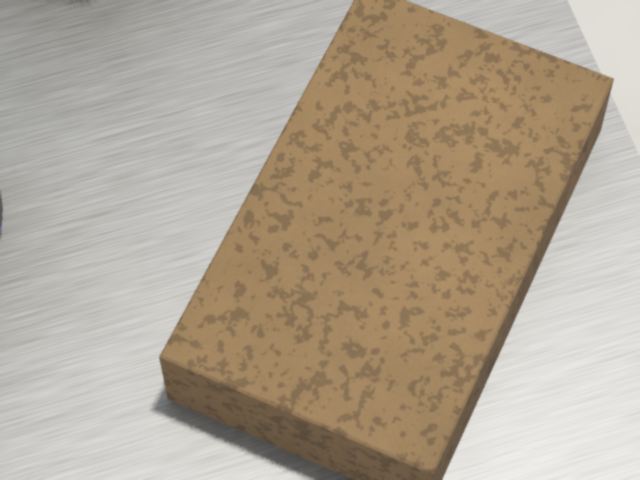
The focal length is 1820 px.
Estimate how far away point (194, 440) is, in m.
0.611
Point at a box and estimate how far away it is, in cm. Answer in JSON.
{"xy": [387, 243], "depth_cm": 60.3}
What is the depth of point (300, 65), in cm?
67.9
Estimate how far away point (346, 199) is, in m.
0.611
